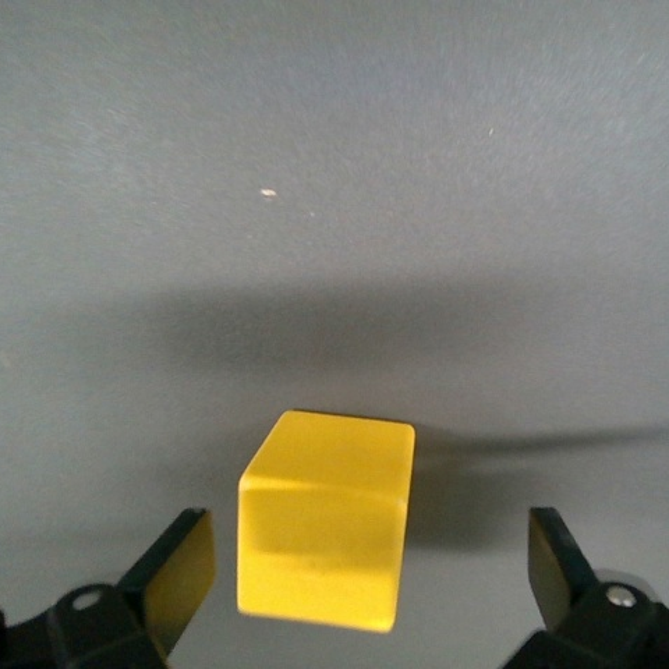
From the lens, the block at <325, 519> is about 150 millimetres away.
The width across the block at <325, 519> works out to 47 millimetres.
